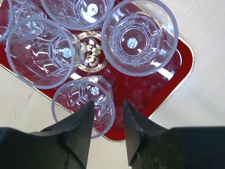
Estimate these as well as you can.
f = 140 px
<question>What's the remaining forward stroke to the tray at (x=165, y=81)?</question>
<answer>4.6cm</answer>
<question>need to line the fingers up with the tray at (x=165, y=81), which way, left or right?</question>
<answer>Right</answer>
